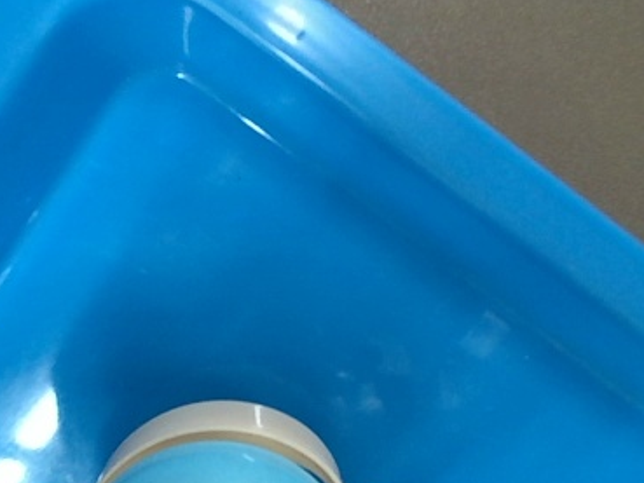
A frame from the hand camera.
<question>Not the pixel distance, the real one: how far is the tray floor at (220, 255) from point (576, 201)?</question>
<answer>Looks like 7.6 cm.</answer>
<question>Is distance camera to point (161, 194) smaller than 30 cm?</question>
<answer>Yes.</answer>
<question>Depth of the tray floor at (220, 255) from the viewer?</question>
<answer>About 15.7 cm.</answer>
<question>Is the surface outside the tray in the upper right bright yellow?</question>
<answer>No, that surface is brownish-grey.</answer>
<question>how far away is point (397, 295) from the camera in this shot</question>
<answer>Around 16.2 cm.</answer>
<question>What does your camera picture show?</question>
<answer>It shows a close view of a glossy blue tray with a rounded, cream-rimmed, light blue object partly in view at the bottom.</answer>
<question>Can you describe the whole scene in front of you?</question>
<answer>I see the inside corner of a shiny blue plastic tray or bin, with a raised rim running diagonally across the view. A round object with a pale cream rim and a light blue center is partly visible at the bottom edge. Beyond the tray, in the upper right, is a plain brownish-grey surface.</answer>
